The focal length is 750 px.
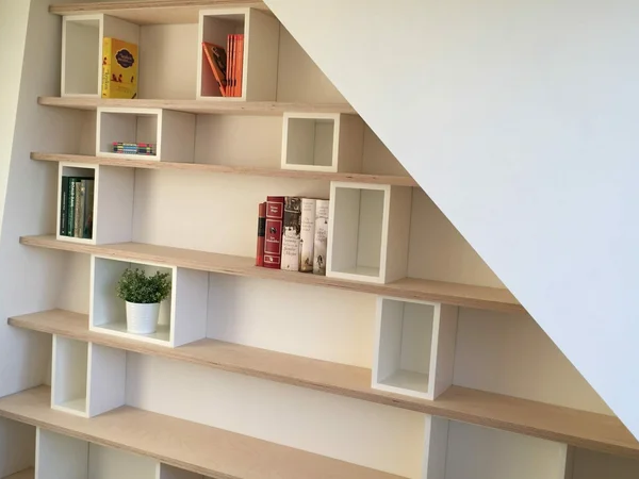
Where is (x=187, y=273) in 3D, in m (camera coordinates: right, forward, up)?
(-0.51, 2.86, -0.13)

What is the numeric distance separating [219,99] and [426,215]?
0.85m

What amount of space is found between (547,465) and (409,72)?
146 centimetres

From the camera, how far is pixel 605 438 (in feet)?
7.26

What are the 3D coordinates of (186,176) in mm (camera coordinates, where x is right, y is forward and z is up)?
(-544, 3042, 260)

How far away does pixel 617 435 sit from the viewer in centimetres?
223

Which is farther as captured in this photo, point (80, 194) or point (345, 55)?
point (80, 194)

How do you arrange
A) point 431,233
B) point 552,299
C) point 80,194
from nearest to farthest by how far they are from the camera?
point 552,299 < point 431,233 < point 80,194

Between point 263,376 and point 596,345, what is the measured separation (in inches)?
54.2

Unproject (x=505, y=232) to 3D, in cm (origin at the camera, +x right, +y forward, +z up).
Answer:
(40, 161, 1)

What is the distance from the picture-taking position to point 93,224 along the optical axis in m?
3.01

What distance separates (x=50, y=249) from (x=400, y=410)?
5.68 feet

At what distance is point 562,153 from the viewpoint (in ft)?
5.08

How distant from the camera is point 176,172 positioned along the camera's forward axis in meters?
3.07

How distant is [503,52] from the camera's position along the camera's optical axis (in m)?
1.61

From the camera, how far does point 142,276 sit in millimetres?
2971

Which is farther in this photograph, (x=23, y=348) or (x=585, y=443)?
(x=23, y=348)

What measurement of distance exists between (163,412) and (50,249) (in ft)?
2.94

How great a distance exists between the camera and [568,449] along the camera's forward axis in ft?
7.68

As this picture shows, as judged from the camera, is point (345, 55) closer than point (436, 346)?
Yes

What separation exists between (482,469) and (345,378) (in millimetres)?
564

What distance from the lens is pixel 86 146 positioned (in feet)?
11.0

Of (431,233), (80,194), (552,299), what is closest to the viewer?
(552,299)
